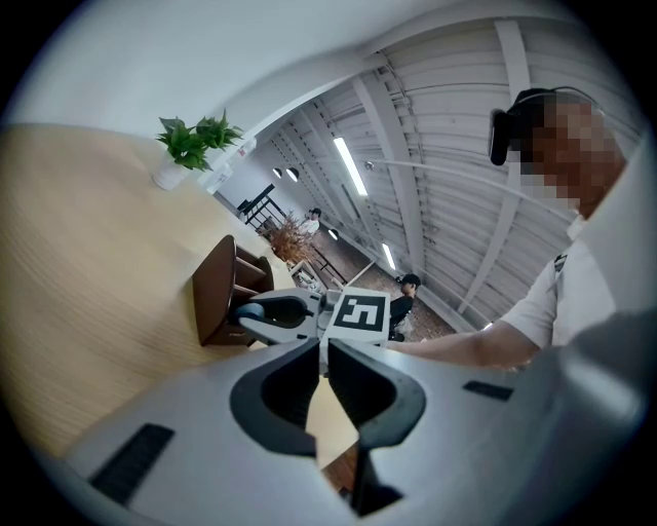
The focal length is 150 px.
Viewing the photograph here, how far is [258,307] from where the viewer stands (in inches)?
7.91

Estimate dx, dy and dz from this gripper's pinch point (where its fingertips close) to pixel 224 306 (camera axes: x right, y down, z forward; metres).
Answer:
(-0.140, 0.004, 0.062)

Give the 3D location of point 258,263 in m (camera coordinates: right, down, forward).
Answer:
(-0.143, 0.004, 0.302)

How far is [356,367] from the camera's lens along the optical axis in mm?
72

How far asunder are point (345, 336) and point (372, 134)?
2.75 meters

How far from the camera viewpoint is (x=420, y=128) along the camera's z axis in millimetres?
1346

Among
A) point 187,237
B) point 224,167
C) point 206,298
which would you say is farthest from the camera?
point 224,167

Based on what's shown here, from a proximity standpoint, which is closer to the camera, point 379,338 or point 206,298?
point 379,338

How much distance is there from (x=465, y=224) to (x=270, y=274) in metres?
2.67

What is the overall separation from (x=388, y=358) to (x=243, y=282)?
0.868ft

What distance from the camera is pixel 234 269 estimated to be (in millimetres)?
194

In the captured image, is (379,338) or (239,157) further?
(239,157)

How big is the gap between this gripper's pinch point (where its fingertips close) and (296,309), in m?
0.13

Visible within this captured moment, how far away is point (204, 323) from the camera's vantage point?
177 millimetres

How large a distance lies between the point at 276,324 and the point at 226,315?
0.07m

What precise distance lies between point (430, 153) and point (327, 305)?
2.32m

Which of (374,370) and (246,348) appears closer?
(374,370)

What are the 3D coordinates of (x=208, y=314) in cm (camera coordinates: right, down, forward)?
(-16.6, 7.5, 17.9)

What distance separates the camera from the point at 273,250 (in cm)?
56.0

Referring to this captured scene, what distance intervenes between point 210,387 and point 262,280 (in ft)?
0.83

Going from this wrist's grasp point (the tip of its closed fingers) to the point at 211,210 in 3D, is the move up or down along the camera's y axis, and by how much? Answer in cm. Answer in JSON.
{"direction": "up", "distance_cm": 25.9}

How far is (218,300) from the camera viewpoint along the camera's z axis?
181 mm

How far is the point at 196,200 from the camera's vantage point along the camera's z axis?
44.5cm

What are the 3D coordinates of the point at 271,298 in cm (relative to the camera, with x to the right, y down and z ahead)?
(-8.1, 5.3, 21.2)

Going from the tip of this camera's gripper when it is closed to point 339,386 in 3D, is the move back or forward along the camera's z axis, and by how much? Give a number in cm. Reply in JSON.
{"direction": "back", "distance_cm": 2.3}

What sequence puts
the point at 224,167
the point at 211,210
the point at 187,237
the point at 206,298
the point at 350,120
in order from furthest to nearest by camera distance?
the point at 350,120 > the point at 224,167 > the point at 211,210 > the point at 187,237 > the point at 206,298

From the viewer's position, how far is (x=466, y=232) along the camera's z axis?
1864mm
